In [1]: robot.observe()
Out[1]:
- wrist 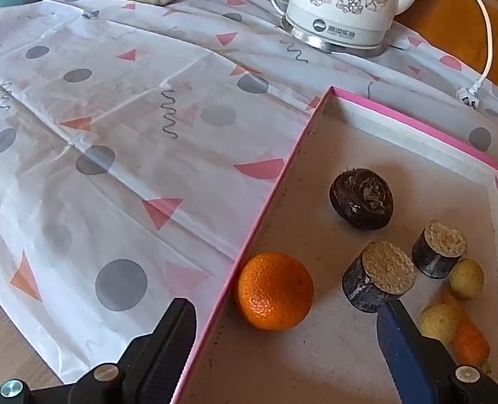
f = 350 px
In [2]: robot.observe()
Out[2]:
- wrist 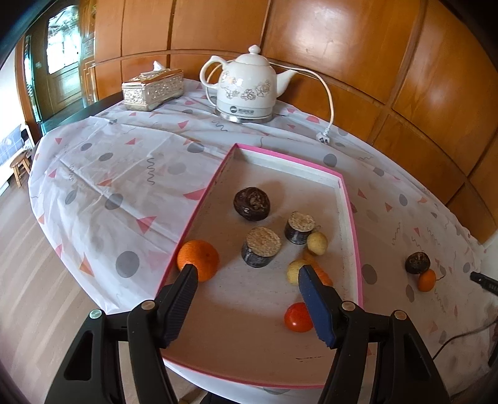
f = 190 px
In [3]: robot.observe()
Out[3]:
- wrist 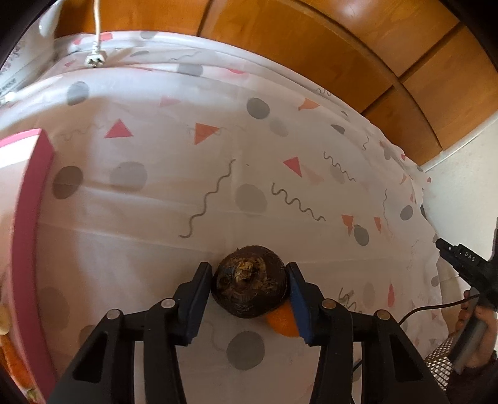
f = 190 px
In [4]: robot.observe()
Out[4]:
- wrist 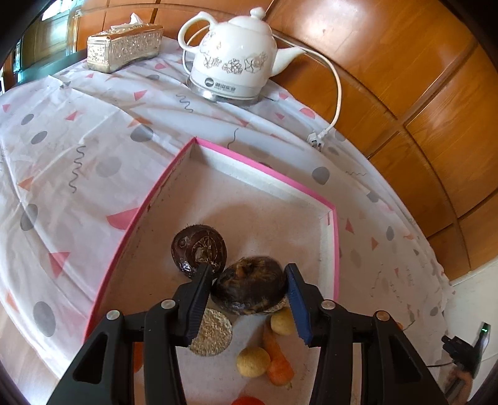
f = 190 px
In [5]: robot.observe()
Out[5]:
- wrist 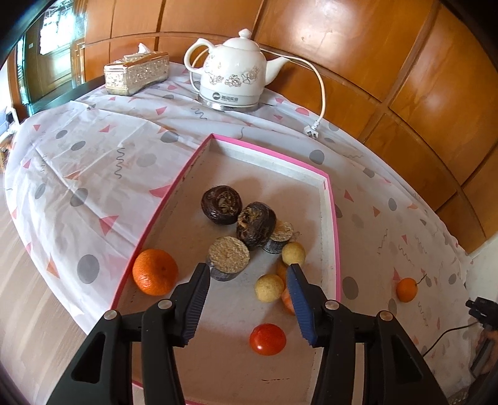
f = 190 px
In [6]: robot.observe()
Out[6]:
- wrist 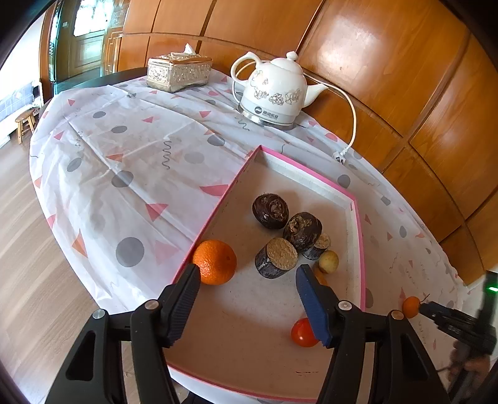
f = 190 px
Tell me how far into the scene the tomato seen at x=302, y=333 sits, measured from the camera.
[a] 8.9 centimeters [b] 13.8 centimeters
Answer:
[b] 13.8 centimeters
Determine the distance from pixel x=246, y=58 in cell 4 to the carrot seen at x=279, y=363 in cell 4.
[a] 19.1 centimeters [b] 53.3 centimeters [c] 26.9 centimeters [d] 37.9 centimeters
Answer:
[d] 37.9 centimeters
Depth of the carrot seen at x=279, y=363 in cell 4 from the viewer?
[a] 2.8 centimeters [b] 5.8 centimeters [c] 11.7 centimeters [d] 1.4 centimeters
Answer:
[c] 11.7 centimeters
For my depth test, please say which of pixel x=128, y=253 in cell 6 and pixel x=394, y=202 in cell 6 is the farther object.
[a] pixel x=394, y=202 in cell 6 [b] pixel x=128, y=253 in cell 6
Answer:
[a] pixel x=394, y=202 in cell 6
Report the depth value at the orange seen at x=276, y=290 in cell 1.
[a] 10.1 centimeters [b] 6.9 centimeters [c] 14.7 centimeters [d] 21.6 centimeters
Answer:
[c] 14.7 centimeters
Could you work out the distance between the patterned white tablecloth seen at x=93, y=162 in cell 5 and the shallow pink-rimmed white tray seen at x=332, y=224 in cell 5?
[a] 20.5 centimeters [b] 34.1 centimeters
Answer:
[b] 34.1 centimeters
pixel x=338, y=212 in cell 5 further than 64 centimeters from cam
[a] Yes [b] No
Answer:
[b] No
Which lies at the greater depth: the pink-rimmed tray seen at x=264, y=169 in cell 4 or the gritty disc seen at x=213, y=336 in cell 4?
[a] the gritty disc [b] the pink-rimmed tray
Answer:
[b] the pink-rimmed tray
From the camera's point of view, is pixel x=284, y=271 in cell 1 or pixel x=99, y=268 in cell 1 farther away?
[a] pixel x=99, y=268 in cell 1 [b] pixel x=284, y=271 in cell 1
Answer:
[a] pixel x=99, y=268 in cell 1
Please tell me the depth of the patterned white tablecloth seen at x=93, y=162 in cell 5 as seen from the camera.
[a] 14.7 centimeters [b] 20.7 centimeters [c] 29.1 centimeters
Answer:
[b] 20.7 centimeters
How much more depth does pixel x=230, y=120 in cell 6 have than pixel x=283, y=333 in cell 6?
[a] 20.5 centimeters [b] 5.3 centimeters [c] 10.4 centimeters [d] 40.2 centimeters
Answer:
[a] 20.5 centimeters
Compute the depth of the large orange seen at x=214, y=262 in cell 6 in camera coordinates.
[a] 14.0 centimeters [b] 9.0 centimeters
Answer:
[a] 14.0 centimeters
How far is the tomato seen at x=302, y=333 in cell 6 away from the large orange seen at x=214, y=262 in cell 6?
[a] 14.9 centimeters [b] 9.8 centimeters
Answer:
[b] 9.8 centimeters
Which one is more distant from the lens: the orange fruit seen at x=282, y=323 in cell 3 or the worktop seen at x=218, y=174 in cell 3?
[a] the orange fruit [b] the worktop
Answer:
[b] the worktop
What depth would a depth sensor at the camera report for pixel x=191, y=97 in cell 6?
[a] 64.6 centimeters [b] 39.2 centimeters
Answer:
[b] 39.2 centimeters
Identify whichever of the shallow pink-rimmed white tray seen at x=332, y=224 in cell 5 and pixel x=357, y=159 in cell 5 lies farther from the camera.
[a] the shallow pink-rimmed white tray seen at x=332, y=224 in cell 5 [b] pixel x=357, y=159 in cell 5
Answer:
[b] pixel x=357, y=159 in cell 5
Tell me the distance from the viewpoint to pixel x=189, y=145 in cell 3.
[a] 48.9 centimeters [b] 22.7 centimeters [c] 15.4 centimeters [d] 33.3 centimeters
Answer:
[c] 15.4 centimeters
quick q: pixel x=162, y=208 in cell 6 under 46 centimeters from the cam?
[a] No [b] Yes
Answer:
[b] Yes
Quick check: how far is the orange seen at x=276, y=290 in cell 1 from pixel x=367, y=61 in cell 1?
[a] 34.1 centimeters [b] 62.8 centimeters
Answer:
[a] 34.1 centimeters
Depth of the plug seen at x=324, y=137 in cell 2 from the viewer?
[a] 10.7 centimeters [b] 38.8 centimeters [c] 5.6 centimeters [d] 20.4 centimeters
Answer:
[b] 38.8 centimeters
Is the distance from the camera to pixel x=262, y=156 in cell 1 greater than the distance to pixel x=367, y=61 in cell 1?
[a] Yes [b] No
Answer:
[b] No
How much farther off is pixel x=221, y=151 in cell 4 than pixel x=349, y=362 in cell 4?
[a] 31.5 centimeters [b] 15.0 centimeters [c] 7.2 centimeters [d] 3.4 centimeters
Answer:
[b] 15.0 centimeters
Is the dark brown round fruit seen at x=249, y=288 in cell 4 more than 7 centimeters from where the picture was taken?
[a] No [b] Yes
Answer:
[b] Yes
